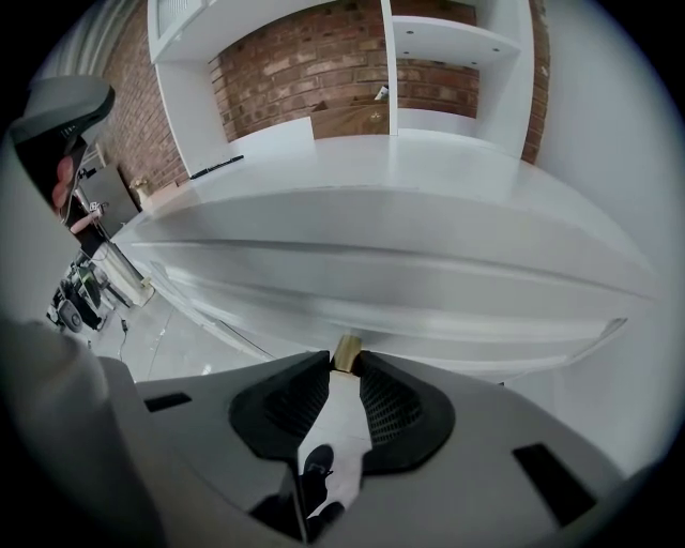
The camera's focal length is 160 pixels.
| closest between the spot at (314, 130) and the spot at (221, 157) | the spot at (314, 130) |
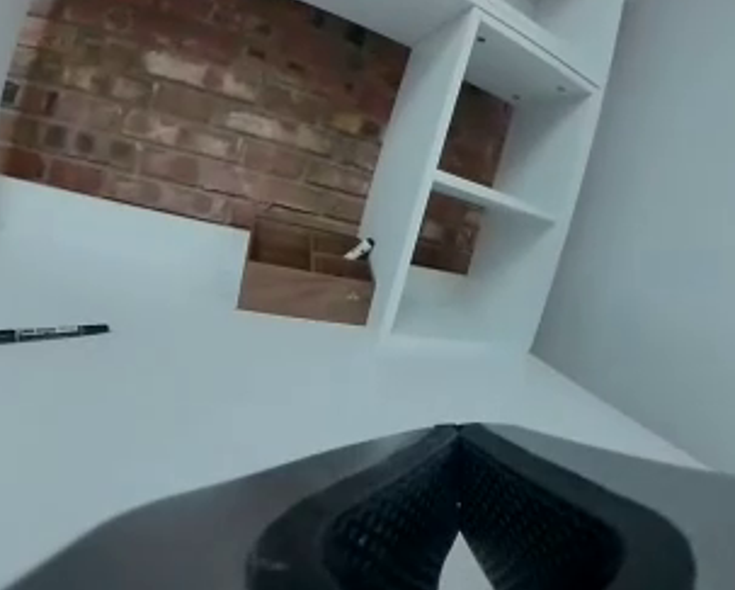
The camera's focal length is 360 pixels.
| closest between the spot at (180, 426) and the spot at (166, 467) | the spot at (166, 467) |
